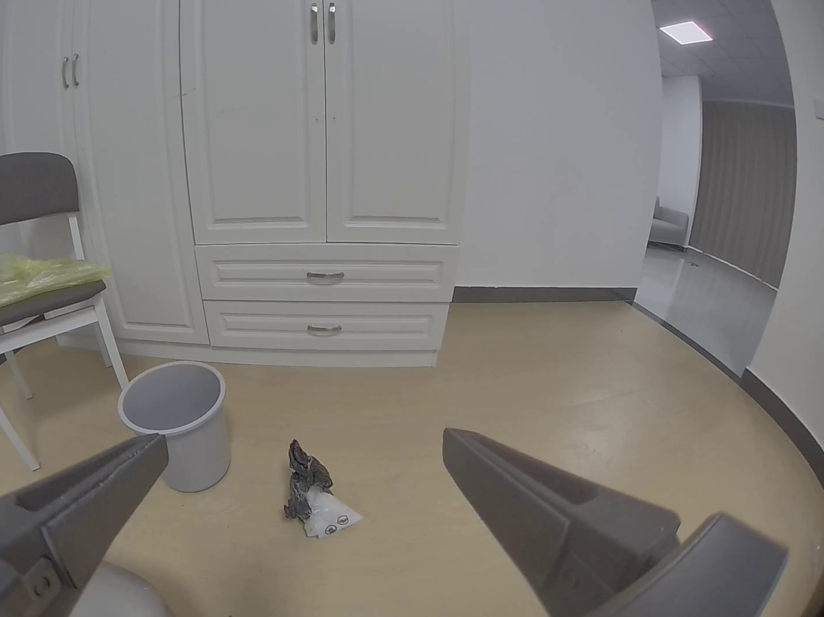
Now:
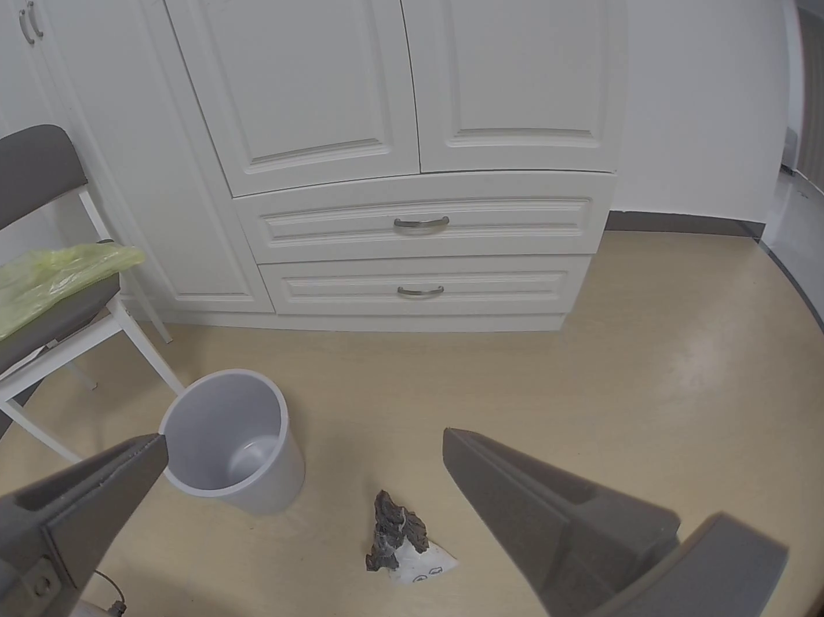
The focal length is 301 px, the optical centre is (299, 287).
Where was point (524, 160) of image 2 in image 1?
[394, 236]
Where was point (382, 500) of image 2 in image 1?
[294, 448]
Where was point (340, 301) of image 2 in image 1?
[263, 336]
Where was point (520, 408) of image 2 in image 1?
[402, 415]
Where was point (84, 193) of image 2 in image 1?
[73, 218]
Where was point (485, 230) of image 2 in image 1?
[369, 283]
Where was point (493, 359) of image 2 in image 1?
[381, 384]
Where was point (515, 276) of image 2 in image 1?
[393, 319]
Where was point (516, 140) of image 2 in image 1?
[388, 224]
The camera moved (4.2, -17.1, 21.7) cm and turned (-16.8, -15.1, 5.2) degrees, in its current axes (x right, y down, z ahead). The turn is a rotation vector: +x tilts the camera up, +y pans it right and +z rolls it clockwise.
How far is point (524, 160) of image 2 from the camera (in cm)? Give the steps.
Match in image 1: (394, 236)
Lens distortion: too large to triangulate
Depth by eye ≈ 43.4 cm
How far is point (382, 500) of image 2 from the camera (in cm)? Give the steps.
Match in image 1: (294, 448)
Lens distortion: too large to triangulate
Depth by eye ≈ 36.6 cm
